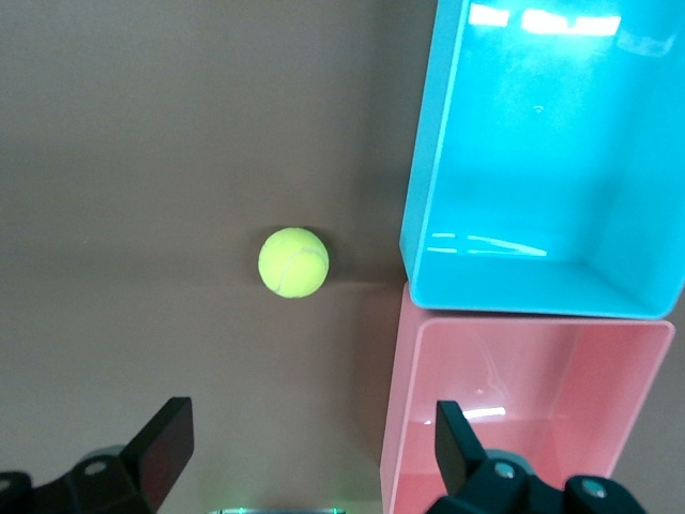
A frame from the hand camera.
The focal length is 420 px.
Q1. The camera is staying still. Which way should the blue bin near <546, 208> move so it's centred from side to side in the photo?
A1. Left.

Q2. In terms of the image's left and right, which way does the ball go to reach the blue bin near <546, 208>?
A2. Right.

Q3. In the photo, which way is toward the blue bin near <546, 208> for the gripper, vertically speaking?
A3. Up.

